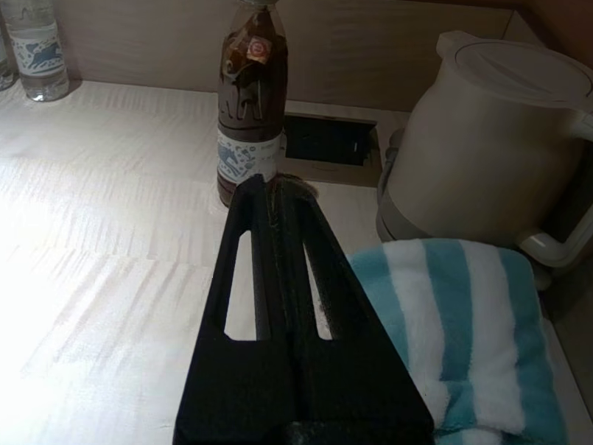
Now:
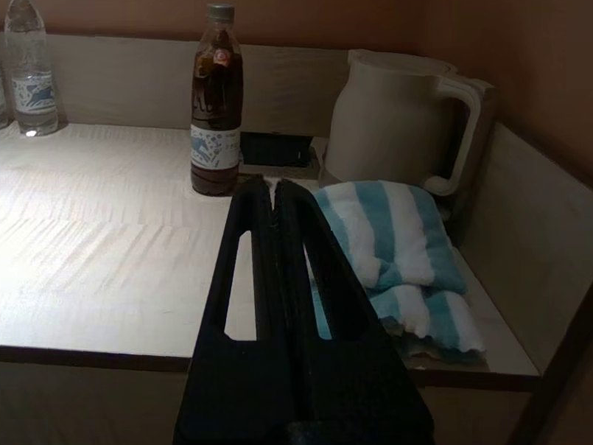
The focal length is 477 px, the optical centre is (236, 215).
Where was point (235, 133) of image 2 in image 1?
[272, 144]
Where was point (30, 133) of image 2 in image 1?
[37, 98]
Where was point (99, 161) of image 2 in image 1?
[112, 146]
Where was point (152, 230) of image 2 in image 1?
[163, 270]
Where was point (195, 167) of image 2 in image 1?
[222, 178]
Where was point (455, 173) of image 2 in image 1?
[573, 241]
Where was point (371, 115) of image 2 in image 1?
[463, 149]
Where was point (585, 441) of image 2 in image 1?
out of view
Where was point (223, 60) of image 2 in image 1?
[260, 54]
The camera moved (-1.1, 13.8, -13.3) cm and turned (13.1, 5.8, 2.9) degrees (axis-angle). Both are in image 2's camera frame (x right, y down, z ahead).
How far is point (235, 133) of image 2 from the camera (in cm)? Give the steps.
Match in image 1: (272, 144)
Lens distortion: small
With the camera's turn undone = (272, 144) rotated by (-13.1, -5.8, -2.9) degrees = (223, 253)
Parallax in y = 253 - 133 = 120 px
Pixels from centre = 253 - 215 = 38 px
Depth = (focal length · move down - pixels from centre · move ahead) / parallax = (477 · 13.8 - 38 · (-13.3)) / 120 = (6582.6 - (-505.4)) / 120 = 7088 / 120 = 59.1 cm
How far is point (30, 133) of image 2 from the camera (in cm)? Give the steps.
Match in image 1: (37, 98)
Lens distortion: small
With the camera's turn undone = (37, 98) rotated by (-13.1, -5.8, -2.9) degrees = (-19, 218)
Parallax in y = 218 - 133 = 85 px
Pixels from centre = 218 - 215 = 3 px
Depth = (focal length · move down - pixels from centre · move ahead) / parallax = (477 · 13.8 - 3 · (-13.3)) / 85 = (6582.6 - (-39.9)) / 85 = 6622.5 / 85 = 77.9 cm
